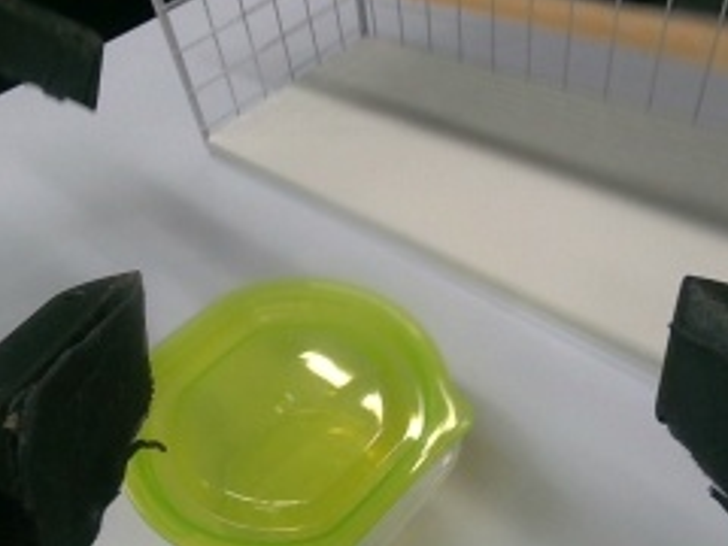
**The spot at (x=235, y=238) is how far from the camera? Use millimetres. Use a full sentence.**
The camera's distance to the spot at (x=235, y=238) comes out to 363 millimeters.

**distance from the spot at (x=235, y=238) to the spot at (x=438, y=74)? Use millimetres. Use a full sentence.**
The distance from the spot at (x=235, y=238) to the spot at (x=438, y=74) is 173 millimeters.

**Check whether the distance from the camera to the spot at (x=477, y=447) is below 380 millimeters. Yes or no?**
Yes.

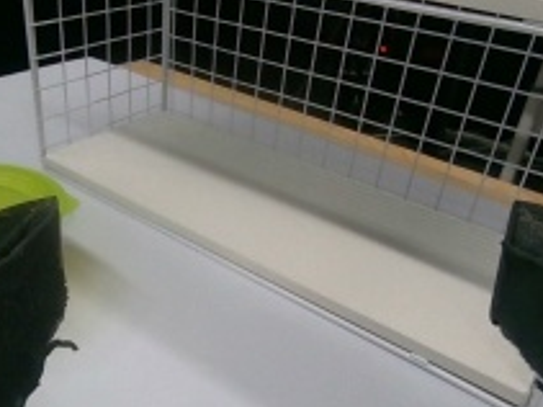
**The spot at (x=320, y=392) is how far from the camera? Use millimetres. Use a full sentence.**
The camera's distance to the spot at (x=320, y=392) comes out to 300 millimeters.

**distance from the spot at (x=127, y=122) to the spot at (x=492, y=230)? Use millimetres. Use a full sentence.**
The distance from the spot at (x=127, y=122) to the spot at (x=492, y=230) is 362 millimeters.

**Check whether the distance from the camera to the spot at (x=204, y=225) is below 930 millimeters. Yes or no?**
Yes.

